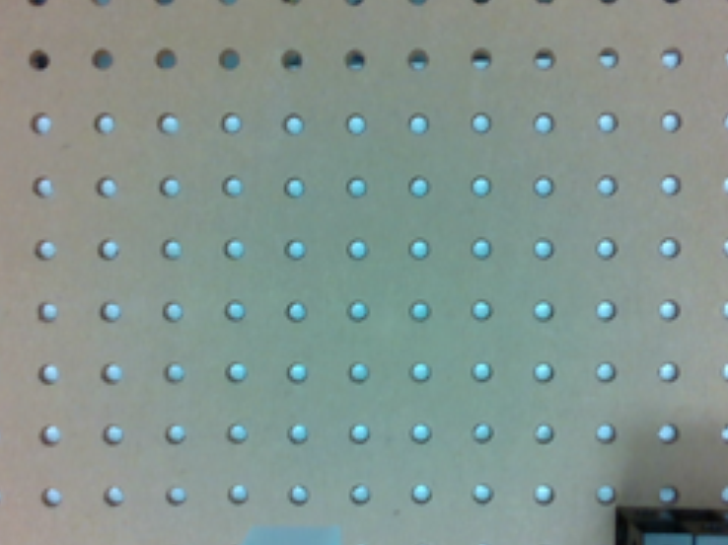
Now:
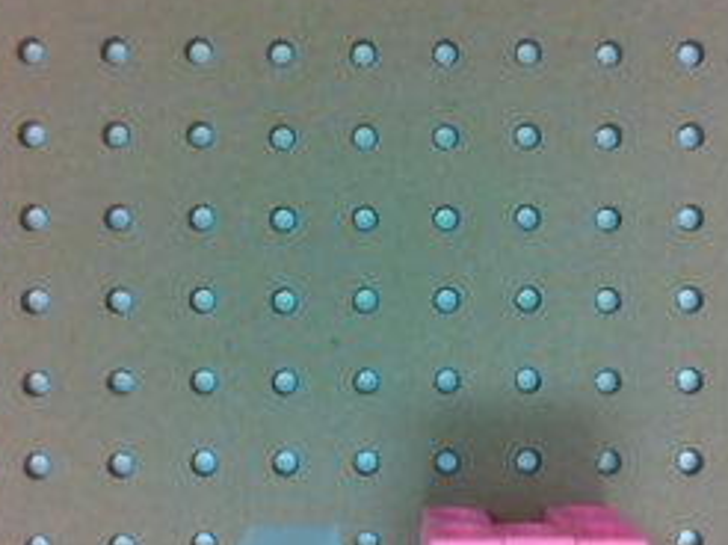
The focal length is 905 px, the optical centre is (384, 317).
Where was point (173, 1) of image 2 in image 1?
out of view
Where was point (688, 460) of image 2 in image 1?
out of view
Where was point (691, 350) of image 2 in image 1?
out of view
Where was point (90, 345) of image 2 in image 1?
out of view
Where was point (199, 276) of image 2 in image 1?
out of view
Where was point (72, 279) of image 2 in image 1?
out of view
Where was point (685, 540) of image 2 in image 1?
out of view
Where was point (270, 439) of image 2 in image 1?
out of view
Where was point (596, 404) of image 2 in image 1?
out of view
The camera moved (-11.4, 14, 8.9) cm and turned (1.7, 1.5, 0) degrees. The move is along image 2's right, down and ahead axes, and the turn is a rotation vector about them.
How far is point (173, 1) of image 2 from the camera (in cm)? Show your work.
In image 1: out of view, so can't triangulate
Depth by eye ≈ 27.8 cm
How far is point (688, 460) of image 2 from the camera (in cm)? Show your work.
In image 1: out of view, so can't triangulate
Depth by eye ≈ 28.7 cm
